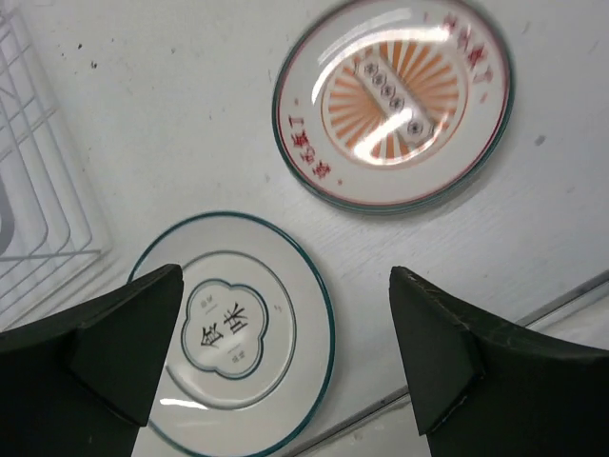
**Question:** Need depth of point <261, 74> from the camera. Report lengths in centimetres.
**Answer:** 34.0

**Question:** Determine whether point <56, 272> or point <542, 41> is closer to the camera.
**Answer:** point <542, 41>

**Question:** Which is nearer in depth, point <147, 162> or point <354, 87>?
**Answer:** point <354, 87>

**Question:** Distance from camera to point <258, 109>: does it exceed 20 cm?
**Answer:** Yep

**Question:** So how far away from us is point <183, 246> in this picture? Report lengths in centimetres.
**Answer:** 35.0

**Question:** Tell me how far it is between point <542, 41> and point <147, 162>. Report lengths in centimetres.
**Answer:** 35.0

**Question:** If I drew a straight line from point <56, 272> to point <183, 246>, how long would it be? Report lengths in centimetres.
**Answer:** 17.1

